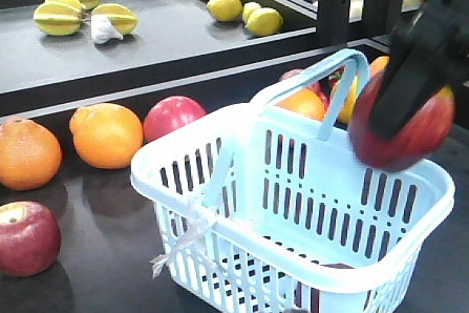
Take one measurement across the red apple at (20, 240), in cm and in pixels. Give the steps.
Actual span ≈ 8.2 cm
Opposite edges: (20, 202), (20, 276)
Span in pixels = 276 − 202 = 74 px
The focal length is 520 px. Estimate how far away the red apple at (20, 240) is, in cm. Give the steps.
Distance = focal length × actual span ÷ span in pixels = 520 × 8.2 ÷ 74 = 57.6 cm
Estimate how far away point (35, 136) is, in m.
0.688
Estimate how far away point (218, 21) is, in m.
1.306
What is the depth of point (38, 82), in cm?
83.5
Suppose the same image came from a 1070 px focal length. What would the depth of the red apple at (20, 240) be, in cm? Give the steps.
Distance = focal length × actual span ÷ span in pixels = 1070 × 8.2 ÷ 74 = 118.6 cm
